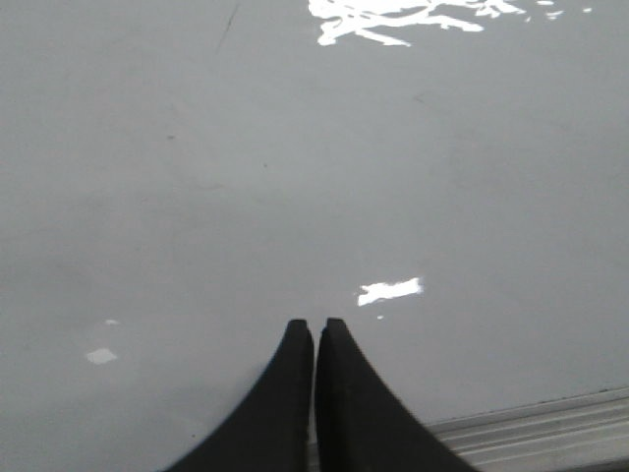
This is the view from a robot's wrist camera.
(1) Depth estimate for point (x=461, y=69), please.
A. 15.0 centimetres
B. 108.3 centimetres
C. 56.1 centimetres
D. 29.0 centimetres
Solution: A.
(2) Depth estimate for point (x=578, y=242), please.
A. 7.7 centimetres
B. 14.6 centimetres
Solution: B.
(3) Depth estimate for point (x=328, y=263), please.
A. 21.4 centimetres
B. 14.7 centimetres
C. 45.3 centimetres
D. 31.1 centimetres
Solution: B.
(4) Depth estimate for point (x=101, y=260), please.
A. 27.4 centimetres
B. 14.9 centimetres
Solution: B.
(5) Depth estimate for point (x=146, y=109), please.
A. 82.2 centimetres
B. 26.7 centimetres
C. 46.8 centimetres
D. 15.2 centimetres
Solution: D.
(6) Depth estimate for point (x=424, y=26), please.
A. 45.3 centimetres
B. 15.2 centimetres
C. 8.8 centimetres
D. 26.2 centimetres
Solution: B.
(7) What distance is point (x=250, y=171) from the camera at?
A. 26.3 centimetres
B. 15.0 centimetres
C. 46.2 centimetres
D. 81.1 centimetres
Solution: B.
